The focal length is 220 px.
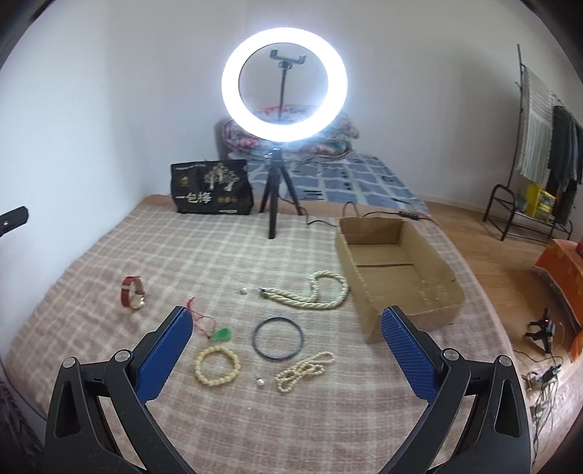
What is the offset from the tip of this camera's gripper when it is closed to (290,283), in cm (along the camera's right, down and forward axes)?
(0.4, 3.3, 25.1)

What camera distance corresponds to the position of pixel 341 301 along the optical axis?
338mm

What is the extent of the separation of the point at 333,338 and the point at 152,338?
0.854ft

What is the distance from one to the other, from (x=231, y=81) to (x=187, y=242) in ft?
1.21

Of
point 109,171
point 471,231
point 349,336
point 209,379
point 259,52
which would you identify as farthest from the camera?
point 471,231

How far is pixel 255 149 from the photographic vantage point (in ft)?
3.81

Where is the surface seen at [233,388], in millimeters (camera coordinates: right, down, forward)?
(-64, 174, 221)

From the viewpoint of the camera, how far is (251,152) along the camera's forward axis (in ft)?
3.84

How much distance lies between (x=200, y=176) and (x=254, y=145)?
69.1 centimetres

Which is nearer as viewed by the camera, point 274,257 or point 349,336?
point 349,336

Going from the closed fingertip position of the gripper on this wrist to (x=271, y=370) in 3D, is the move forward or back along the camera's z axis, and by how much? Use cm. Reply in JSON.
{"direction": "forward", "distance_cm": 11.7}

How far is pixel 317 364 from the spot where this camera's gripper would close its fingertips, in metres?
0.17

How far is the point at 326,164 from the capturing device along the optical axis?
3.741 feet

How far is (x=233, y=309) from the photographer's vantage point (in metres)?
0.33

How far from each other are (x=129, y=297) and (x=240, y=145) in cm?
106.5

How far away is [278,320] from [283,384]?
100 mm

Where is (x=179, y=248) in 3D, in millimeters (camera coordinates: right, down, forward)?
(-237, 14, 454)

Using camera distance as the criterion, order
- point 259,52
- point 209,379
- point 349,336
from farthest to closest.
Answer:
point 259,52
point 349,336
point 209,379

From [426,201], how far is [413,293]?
165.8cm

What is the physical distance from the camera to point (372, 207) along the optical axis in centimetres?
64.8

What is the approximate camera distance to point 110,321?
10.82 inches

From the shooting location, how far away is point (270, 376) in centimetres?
23.9

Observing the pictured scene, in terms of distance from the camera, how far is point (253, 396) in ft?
0.70

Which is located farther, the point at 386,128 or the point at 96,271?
the point at 386,128

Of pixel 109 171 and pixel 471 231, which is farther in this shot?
pixel 471 231

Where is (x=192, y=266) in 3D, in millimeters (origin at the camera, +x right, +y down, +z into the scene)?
(-184, 46, 409)

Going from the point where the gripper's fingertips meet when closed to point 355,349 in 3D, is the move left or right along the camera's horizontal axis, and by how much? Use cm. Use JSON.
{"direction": "right", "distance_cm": 9.1}
